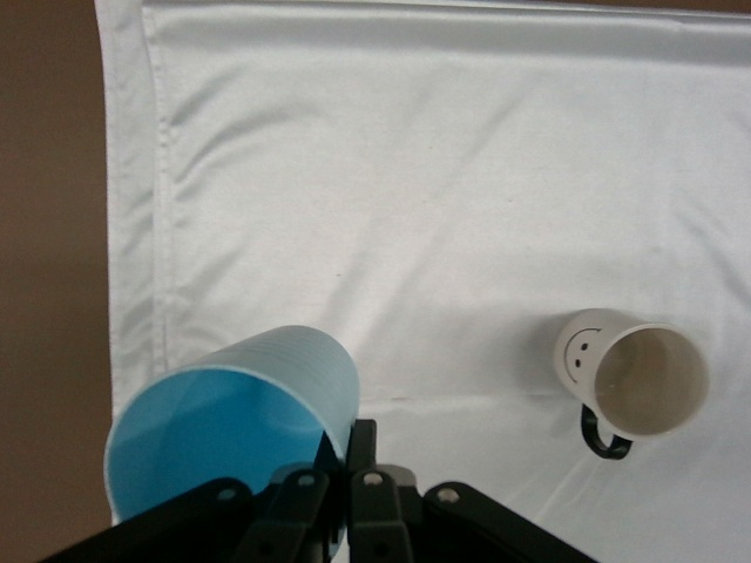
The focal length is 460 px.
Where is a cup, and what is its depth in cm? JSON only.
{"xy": [635, 370], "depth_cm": 42.7}
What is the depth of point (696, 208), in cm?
41.5
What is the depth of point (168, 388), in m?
0.165
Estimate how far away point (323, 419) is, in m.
0.133
